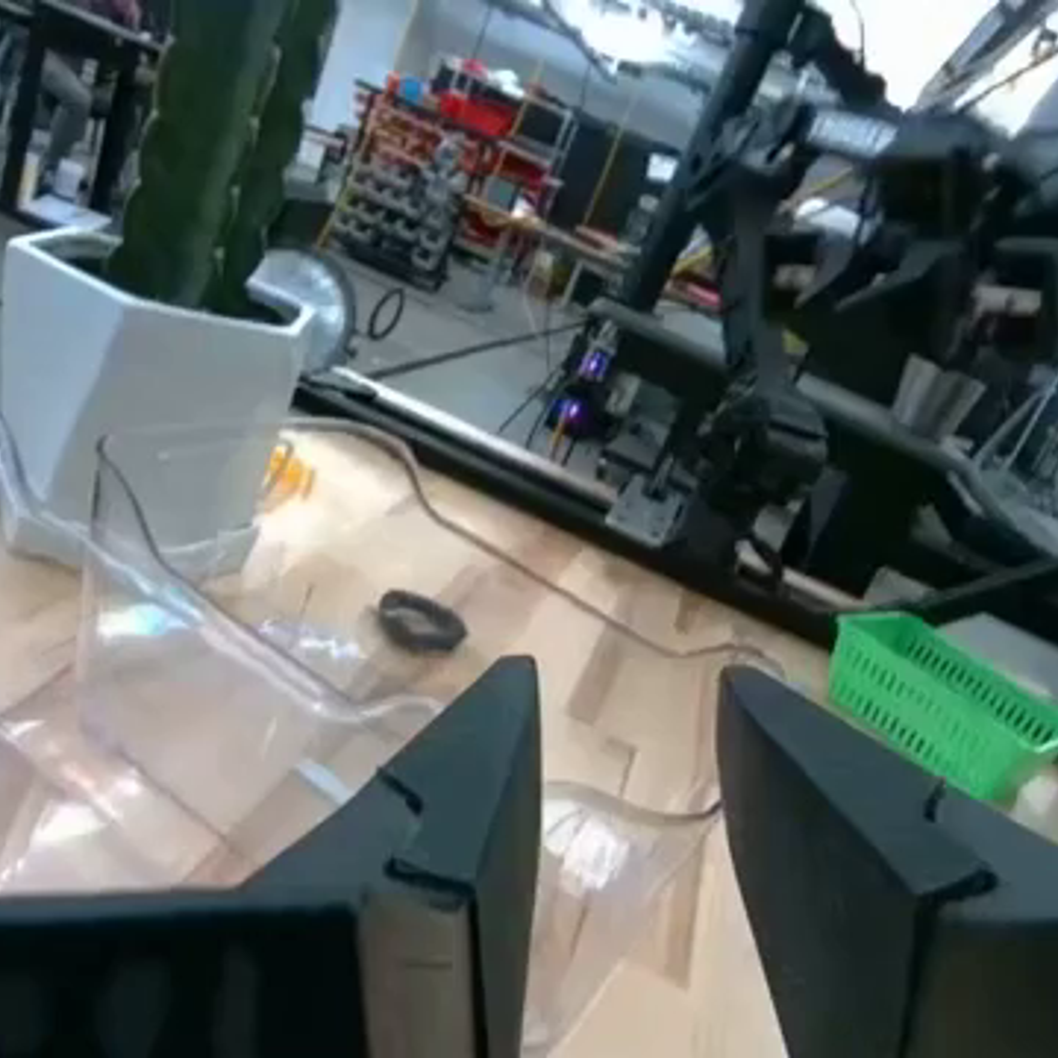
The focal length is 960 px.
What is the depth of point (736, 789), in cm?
9.6
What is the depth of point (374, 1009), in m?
0.04
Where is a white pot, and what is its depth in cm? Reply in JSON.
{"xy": [119, 362], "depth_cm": 41.7}
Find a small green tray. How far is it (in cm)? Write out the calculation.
Position in the image: (980, 733)
Opposite edges: (838, 642), (1041, 766)
Size in pixels = sqrt((1041 - 838)^2 + (766 - 642)^2) = 238 px
True size: about 13.0 cm
Distance = focal length * true size / size in pixels = 960 * 13.0 / 238 = 52.4 cm
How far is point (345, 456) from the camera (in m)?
0.56
